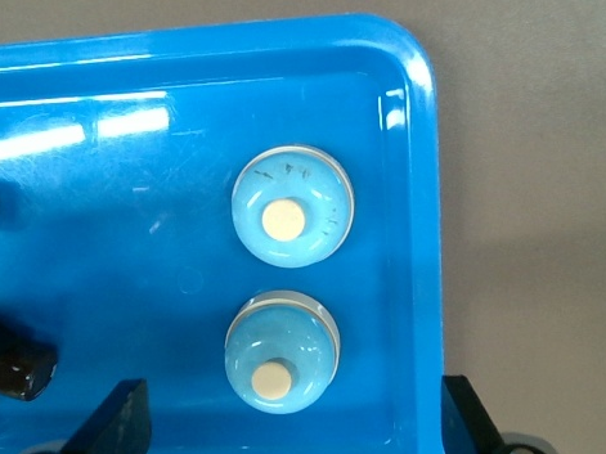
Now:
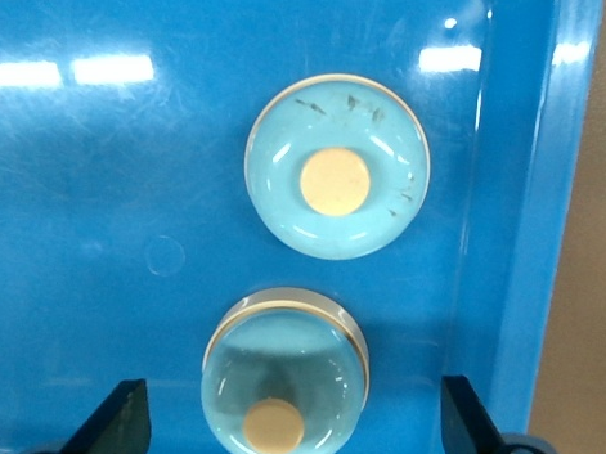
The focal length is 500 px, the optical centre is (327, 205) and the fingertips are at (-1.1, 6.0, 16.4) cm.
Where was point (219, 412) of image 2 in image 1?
[237, 378]
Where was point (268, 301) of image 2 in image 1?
[261, 301]
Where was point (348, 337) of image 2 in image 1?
[316, 317]
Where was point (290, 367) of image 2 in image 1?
[278, 341]
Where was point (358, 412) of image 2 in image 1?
[330, 366]
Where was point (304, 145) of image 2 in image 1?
[262, 200]
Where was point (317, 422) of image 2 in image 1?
[300, 375]
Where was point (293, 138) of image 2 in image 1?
[255, 195]
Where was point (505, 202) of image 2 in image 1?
[403, 213]
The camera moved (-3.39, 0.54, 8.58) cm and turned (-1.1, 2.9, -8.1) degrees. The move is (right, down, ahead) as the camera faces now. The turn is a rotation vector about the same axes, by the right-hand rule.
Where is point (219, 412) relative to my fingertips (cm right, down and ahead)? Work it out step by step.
In image 1: (237, 378)
Lens distortion: small
Without the rotation = (237, 378) rotated by (1.1, -2.9, 8.1) degrees = (188, 353)
Parallax in y = 353 - 412 = -59 px
Pixels from centre = 353 - 205 = 148 px
Depth = (focal length * move down - pixels from centre * move ahead) / parallax = (500 * 0.54 - 148 * 8.58) / (-59) = (270 - 1269.84) / (-59) = -999.84 / (-59) = 16.9 cm
Right of the camera = (x - centre x) * depth / focal length = (219 - 327) * 16.9 / 500 = -3.7 cm
Down from the camera = (y - centre y) * depth / focal length = (412 - 205) * 16.9 / 500 = 7.0 cm
From the fingertips = (right, down, depth) - fingertips = (-3.7, 7.0, 16.9) - (-1.1, 6.0, 16.4) = (-2.6, 1.0, 0.5) cm
Would the fingertips close on that exact spot? maybe
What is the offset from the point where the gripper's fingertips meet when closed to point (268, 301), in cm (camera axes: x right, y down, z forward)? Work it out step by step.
In image 1: (261, 301)
Lens distortion: small
Without the rotation = (261, 301) rotated by (1.1, -2.9, 8.1) degrees = (223, 280)
Parallax in x = 223 - 268 = -45 px
Pixels from centre = 223 - 327 = -104 px
Depth = (focal length * move right - pixels from centre * move ahead) / parallax = (500 * (-3.39) - (-104) * 8.58) / (-45) = (-1695 - (-892.32)) / (-45) = -802.68 / (-45) = 17.8 cm
Right of the camera = (x - centre x) * depth / focal length = (268 - 327) * 17.8 / 500 = -2.1 cm
Down from the camera = (y - centre y) * depth / focal length = (301 - 205) * 17.8 / 500 = 3.4 cm
From the fingertips = (right, down, depth) - fingertips = (-2.1, 3.4, 17.8) - (-1.1, 6.0, 16.4) = (-1.0, -2.6, 1.4) cm
Would the fingertips close on that exact spot? no
